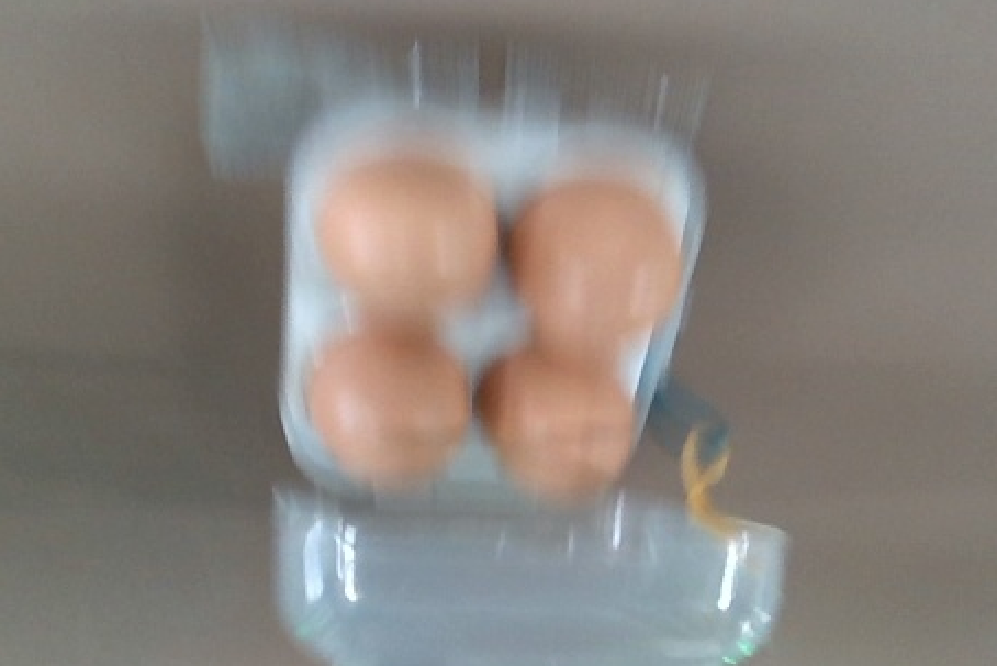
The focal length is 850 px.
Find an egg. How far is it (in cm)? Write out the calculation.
Location: (558, 416)
Opposite edges: (526, 350), (596, 492)
Size in the image = √((596 - 526)² + (492 - 350)²) = 158 px
Physical size ≈ 4.7 cm
Depth = focal length × physical size / size in the image = 850 × 4.7 / 158 = 25.3 cm
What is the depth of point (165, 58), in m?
0.205
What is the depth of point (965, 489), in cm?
33.6
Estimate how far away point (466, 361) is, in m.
0.233
